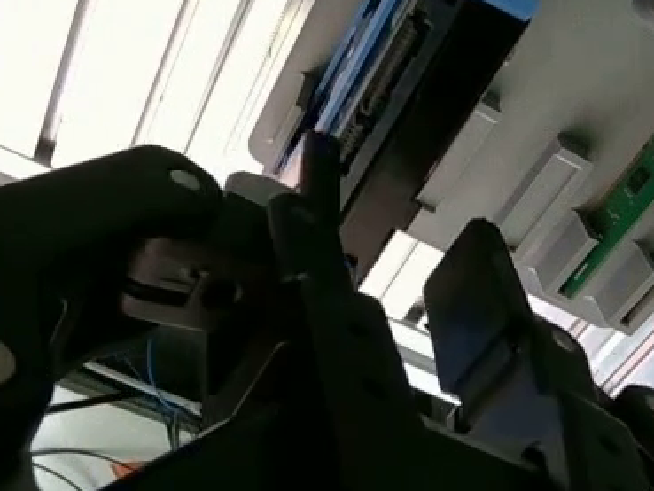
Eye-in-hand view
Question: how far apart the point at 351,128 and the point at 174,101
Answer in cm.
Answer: That's roughly 18.2cm.

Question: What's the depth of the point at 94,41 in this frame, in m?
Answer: Roughly 0.307m from the viewpoint.

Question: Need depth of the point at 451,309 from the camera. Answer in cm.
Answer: Depth: 14.6cm.

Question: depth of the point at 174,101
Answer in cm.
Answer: About 31.8cm.

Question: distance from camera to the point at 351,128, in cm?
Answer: Looks like 15.5cm.

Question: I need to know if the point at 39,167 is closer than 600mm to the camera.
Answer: yes

